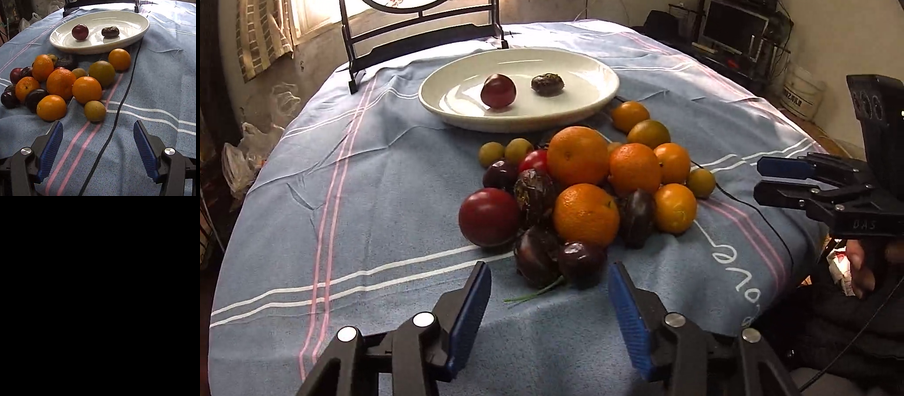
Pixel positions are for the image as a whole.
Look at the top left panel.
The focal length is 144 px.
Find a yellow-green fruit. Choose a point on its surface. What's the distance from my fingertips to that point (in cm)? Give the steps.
Where the fingertips would meet: at (100, 126), depth ≈ 12.9 cm
Yellow-green fruit: at (95, 111), depth ≈ 16.5 cm
Ahead = object depth − fingertip depth = 16.5 − 12.9 = 3.6 cm
Right of the fingertips ≈ -0.5 cm
Down from the fingertips ≈ -0.8 cm
Distance = √(ahead² + right² + down²) = √(3.6² + (-0.5)² + (-0.8)²) = 3.7 cm
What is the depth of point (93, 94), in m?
0.182
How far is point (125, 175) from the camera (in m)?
0.110
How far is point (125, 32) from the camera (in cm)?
34.4
